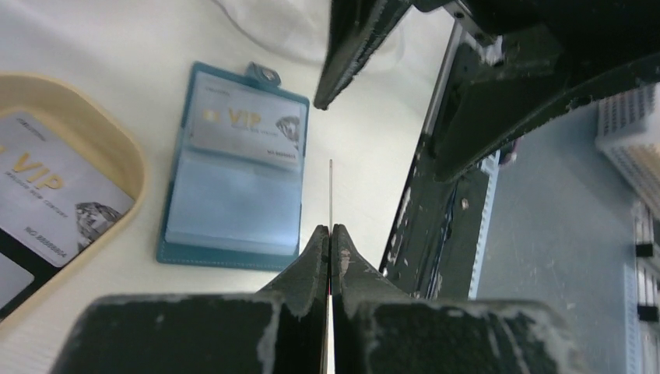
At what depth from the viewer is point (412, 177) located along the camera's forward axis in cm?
36.6

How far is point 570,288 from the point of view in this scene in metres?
0.467

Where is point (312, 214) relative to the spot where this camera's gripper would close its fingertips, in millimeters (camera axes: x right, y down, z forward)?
(-18, 5, 145)

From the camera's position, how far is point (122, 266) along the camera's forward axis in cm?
21.6

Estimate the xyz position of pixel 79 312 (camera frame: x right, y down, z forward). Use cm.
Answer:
(-15.4, 7.5, 20.0)

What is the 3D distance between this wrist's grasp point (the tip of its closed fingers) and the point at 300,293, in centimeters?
7.5

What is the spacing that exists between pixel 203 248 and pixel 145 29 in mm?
175

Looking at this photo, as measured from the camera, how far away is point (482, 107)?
0.632 feet

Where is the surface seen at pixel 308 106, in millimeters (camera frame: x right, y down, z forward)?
(-25, -76, 312)

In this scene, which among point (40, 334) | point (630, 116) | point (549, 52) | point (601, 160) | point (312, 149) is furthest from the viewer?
point (601, 160)

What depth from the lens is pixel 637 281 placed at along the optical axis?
0.574 meters

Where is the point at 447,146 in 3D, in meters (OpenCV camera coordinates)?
(0.068, -0.025, 0.202)

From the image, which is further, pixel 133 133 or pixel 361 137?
pixel 361 137

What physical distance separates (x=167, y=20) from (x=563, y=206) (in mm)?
562

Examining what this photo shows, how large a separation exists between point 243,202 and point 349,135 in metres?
0.130

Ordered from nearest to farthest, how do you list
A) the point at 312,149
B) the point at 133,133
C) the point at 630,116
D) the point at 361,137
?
the point at 133,133 → the point at 312,149 → the point at 361,137 → the point at 630,116

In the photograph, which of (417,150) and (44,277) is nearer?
(44,277)

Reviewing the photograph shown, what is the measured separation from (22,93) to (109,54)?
6.7 centimetres

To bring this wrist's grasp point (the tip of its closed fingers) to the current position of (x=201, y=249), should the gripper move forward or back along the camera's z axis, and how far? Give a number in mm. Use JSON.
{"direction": "forward", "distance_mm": 88}

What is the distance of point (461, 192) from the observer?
393mm

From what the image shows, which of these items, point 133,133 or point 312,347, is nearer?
point 312,347

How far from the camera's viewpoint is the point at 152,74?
25.3 centimetres

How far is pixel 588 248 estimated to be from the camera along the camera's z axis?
1.701 feet

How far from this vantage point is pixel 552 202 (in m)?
0.495

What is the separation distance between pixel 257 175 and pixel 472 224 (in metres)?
0.261

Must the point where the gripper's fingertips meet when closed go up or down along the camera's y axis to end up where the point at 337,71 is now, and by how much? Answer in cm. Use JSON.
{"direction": "up", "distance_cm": 7.0}

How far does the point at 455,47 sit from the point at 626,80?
1.127 ft
